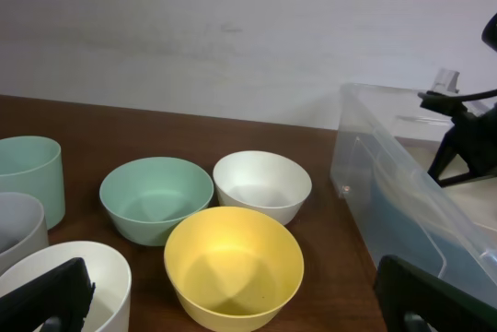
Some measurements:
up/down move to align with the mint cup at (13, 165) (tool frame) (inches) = 2.5 down
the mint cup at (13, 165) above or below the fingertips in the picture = above
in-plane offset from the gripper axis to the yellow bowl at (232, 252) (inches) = 0.2 left, then 5.6 down
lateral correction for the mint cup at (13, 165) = left
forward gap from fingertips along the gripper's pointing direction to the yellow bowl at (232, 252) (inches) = 6.6
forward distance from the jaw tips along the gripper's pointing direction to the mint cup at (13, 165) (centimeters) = 20.9
